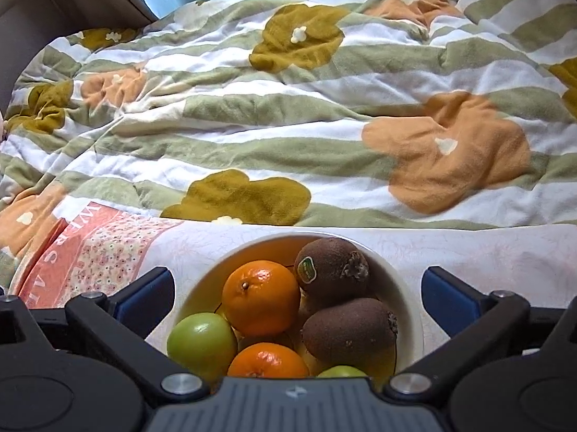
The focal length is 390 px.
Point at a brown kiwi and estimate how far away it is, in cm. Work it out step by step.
Pixel: (331, 269)
Opposite edges: (298, 279), (366, 260)
Size in the image = √((366 - 298)² + (279 - 260)²) = 71 px
Real size ≈ 5.2 cm
Distance from the camera = focal length · real size / size in the image = 390 · 5.2 / 71 = 28.6 cm
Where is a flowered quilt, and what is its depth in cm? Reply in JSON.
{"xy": [470, 99], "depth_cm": 64.1}
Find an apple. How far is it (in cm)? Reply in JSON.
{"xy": [203, 342], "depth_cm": 25.5}
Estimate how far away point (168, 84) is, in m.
0.965
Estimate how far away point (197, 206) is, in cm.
68.9
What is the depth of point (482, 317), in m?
0.078
